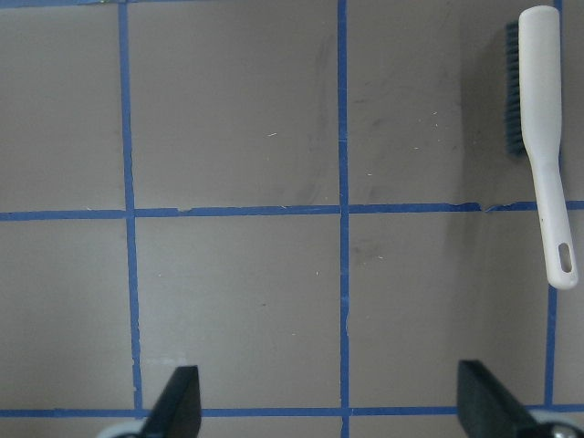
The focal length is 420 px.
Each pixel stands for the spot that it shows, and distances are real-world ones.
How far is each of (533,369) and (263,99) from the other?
0.438 m

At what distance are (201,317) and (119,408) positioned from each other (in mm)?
149

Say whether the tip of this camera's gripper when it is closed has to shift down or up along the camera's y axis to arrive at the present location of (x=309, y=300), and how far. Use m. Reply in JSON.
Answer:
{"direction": "down", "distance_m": 0.035}

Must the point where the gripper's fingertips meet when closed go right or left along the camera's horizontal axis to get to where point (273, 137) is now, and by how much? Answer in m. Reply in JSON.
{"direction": "left", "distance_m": 0.035}

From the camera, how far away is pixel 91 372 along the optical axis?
0.500 meters

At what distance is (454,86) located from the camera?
18.37 inches

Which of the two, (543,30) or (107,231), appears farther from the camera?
(107,231)

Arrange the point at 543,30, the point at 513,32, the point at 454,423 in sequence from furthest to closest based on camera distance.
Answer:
the point at 454,423
the point at 513,32
the point at 543,30

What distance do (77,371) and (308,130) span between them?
39.2 cm

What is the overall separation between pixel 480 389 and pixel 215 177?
394 mm

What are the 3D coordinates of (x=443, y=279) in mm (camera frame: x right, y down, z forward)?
(172, 68, 483)

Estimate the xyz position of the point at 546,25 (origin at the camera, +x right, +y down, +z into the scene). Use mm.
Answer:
(246, -190, 409)

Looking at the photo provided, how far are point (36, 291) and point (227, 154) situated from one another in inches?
10.89

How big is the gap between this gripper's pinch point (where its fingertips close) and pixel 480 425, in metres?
0.056

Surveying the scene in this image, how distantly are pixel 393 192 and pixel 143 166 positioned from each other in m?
0.284

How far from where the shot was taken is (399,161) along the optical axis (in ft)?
1.556

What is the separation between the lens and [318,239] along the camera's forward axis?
1.584ft

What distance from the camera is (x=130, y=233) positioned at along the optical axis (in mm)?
487

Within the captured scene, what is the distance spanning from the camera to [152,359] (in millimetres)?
498

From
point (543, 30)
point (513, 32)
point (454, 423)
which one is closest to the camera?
point (543, 30)

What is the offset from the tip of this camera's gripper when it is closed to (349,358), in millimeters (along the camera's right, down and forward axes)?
(53, 102, 332)

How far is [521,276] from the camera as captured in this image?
48.1 cm

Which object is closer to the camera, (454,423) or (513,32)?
(513,32)

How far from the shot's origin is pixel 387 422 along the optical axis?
1.633 feet

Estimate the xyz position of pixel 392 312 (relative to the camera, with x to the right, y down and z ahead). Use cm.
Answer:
(11.5, 10.6, 48.7)

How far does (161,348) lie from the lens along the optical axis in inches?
19.54
